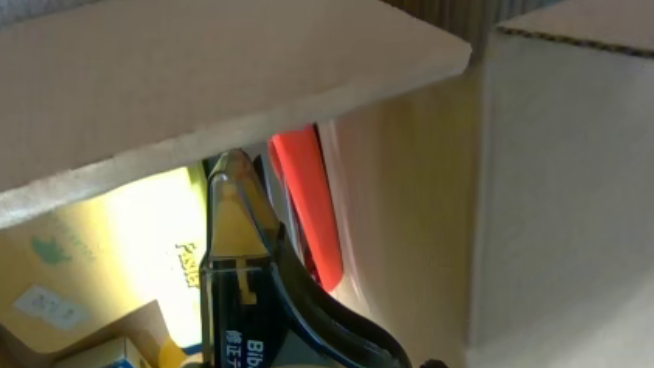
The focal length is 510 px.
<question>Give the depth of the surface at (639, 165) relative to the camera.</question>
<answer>About 9.9 cm</answer>
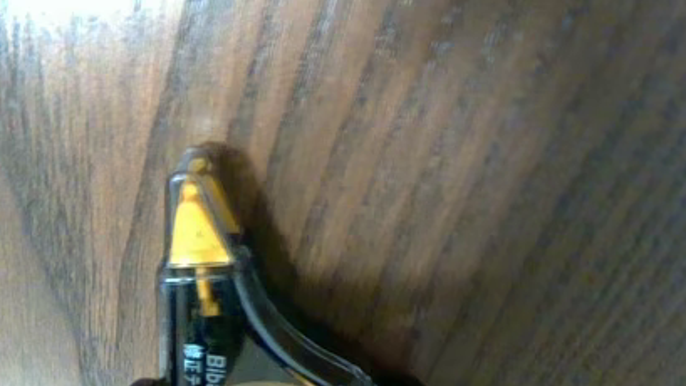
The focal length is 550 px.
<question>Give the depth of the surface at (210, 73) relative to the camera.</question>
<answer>About 6.8 cm</answer>
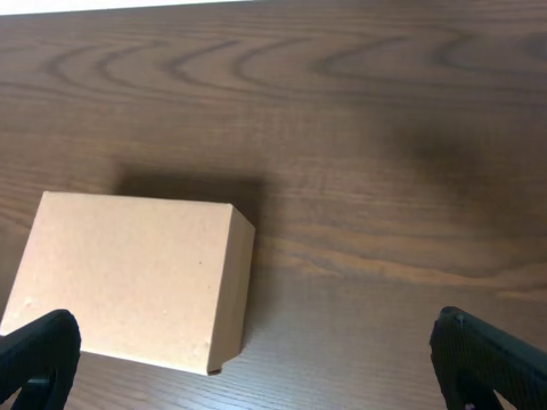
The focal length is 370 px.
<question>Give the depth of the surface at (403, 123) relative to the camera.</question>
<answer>About 41.2 cm</answer>
